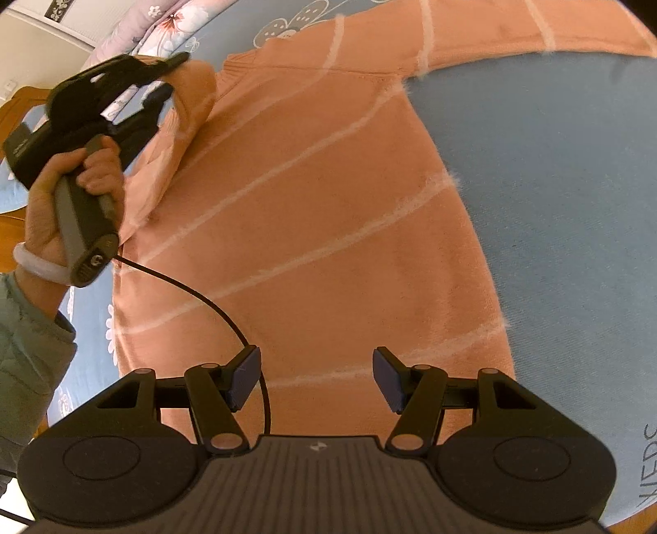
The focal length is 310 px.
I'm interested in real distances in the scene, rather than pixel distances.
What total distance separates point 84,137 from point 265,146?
17.3 cm

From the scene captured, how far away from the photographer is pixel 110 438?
0.048m

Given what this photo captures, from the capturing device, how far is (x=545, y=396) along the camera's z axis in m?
0.138

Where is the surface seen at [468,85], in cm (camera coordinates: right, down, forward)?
(11.8, -15.8, 18.5)

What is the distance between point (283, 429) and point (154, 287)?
0.784 ft

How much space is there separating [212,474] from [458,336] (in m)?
0.162

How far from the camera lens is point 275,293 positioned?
0.800 ft

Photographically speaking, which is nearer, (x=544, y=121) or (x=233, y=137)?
(x=544, y=121)

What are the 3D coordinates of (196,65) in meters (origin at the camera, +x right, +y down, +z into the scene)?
(-0.128, -0.226, 0.237)

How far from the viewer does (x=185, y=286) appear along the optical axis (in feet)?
0.994

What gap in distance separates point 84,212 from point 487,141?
294mm

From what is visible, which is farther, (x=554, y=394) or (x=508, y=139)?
(x=508, y=139)

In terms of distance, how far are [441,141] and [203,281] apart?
250 millimetres

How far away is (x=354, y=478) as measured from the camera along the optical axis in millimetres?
46

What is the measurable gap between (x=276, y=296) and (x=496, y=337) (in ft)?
0.542

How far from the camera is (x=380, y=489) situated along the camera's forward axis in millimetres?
43

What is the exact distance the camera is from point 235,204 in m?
0.283

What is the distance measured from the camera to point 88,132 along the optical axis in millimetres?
182

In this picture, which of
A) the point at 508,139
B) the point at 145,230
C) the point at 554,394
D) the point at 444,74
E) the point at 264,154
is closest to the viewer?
the point at 554,394

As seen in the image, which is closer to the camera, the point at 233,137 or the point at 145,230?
the point at 233,137

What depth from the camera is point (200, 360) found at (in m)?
0.278

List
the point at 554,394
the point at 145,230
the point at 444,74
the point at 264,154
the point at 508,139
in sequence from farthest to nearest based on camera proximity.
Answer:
the point at 145,230, the point at 264,154, the point at 444,74, the point at 508,139, the point at 554,394

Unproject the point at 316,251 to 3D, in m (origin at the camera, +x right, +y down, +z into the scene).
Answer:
(-0.003, -0.024, 0.230)
